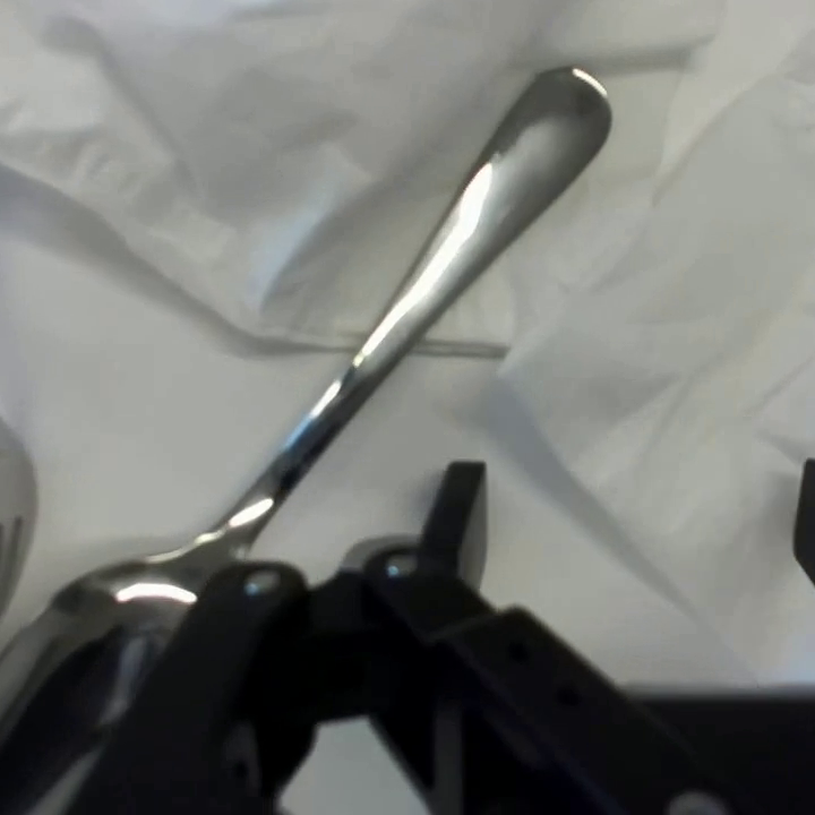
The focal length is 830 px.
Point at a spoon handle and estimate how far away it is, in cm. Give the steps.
Position in the image: (548, 139)
Endpoints: (231, 549), (593, 79)
Size in pixels = √((593 − 231)² + (549 − 79)²) = 593 px
True size ≈ 11.6 cm
Depth = focal length × true size / size in pixels = 830 × 11.6 / 593 = 16.2 cm
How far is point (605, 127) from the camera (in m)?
0.167
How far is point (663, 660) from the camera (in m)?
0.178
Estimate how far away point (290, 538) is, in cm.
16.1
